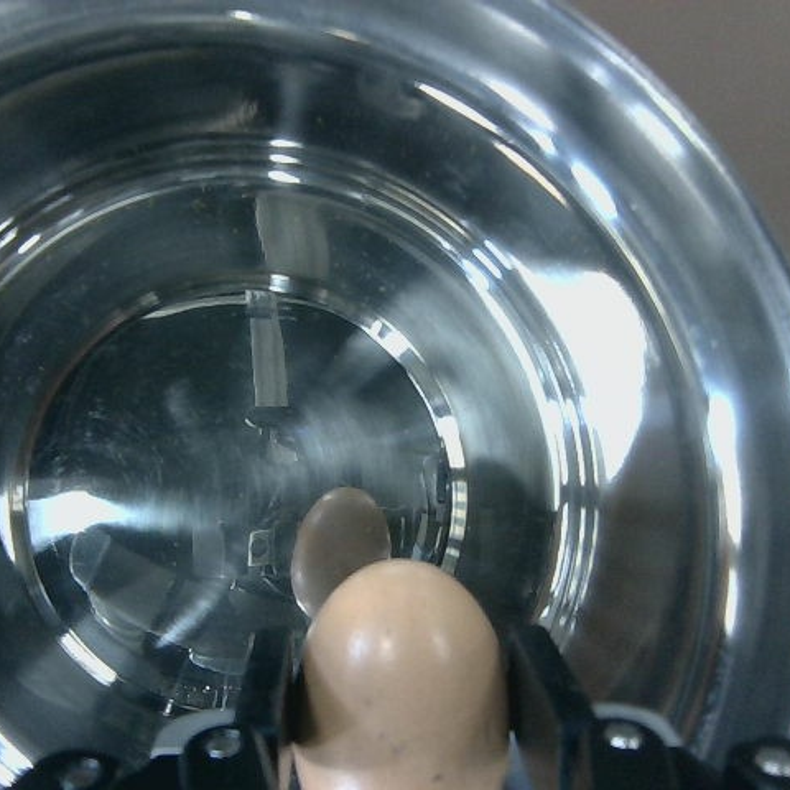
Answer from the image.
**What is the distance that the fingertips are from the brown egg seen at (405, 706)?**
From the fingertips, the distance to the brown egg seen at (405, 706) comes to 2.8 centimetres.

